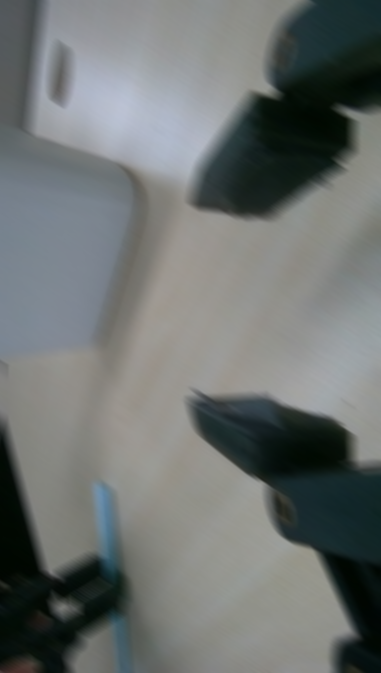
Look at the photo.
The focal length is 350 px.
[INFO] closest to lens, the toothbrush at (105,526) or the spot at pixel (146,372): the spot at pixel (146,372)
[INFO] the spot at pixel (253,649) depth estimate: 7.0 in
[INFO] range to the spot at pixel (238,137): 2.8 in
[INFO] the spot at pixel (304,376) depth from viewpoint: 5.7 in
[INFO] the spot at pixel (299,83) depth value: 2.4 in
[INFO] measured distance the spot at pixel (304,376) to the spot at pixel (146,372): 4.8 in
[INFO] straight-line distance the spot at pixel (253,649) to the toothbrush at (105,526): 6.0 in
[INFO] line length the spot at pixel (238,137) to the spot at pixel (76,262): 6.9 in
